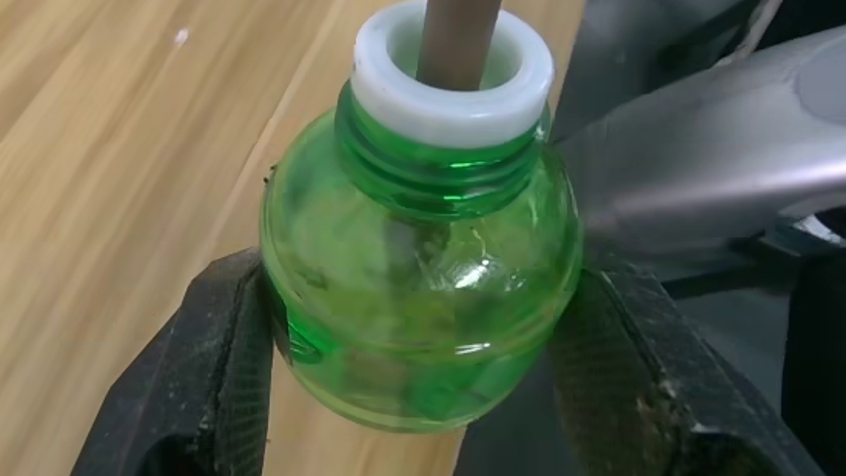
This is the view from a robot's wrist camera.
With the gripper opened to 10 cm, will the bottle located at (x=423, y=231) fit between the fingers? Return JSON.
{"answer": true}
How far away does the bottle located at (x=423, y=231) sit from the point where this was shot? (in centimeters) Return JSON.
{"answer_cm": 7.2}
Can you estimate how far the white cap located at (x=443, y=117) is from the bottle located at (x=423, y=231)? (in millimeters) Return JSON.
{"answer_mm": 16}
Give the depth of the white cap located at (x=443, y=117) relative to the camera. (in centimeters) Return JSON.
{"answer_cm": 6.1}
